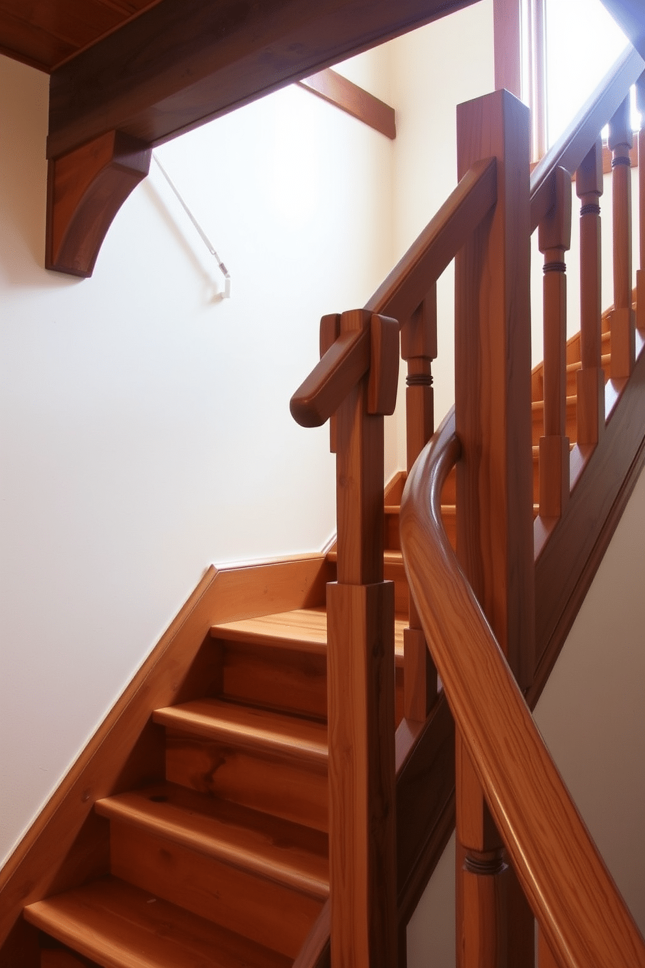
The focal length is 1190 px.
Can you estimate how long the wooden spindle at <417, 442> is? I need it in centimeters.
~88 cm
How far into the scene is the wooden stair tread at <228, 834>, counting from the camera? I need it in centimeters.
~305 cm
